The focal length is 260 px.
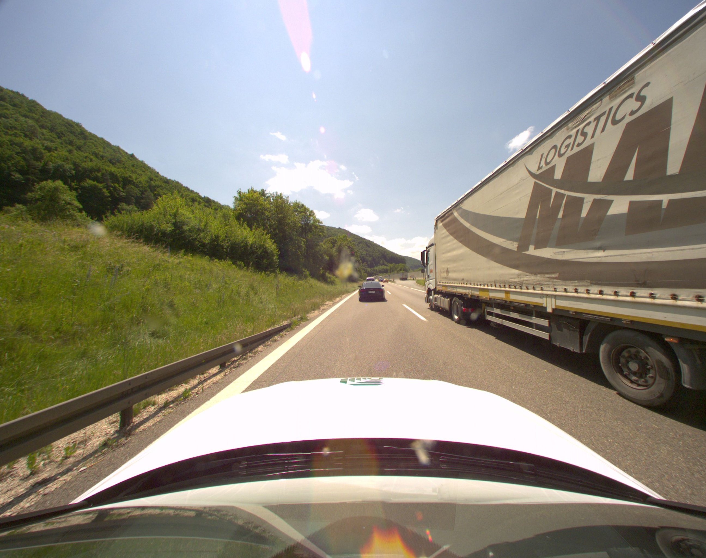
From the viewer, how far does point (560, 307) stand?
13.8 feet

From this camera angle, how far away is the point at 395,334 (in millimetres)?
7287

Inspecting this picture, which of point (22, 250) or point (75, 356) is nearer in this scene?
point (75, 356)

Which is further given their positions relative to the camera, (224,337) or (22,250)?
(22,250)

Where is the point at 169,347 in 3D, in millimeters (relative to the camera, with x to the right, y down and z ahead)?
(-4035, 1475, 5661)

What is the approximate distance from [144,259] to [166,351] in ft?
31.9

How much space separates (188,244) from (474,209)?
23.7m

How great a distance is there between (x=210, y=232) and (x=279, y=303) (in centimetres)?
1312

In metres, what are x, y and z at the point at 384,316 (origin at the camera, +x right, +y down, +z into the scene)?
(1.09, 1.59, 10.85)

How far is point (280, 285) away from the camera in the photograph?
2218cm

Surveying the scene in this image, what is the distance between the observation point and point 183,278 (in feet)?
39.1

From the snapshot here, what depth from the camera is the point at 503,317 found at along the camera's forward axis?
6.80 metres

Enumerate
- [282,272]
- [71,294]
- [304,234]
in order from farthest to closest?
[304,234], [282,272], [71,294]

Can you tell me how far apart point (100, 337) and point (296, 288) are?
65.3 ft

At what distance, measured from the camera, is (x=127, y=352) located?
5.05 m

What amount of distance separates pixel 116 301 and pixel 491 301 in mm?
9882

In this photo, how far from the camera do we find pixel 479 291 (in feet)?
23.4

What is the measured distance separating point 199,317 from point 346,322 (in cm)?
509

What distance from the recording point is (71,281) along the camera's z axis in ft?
23.4

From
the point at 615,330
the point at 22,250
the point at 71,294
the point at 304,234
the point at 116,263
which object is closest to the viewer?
the point at 615,330

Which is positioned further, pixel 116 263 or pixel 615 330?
pixel 116 263

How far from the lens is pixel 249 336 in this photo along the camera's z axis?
6.00 metres

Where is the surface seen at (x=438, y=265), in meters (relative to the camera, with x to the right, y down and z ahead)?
(3.37, -0.48, 11.09)
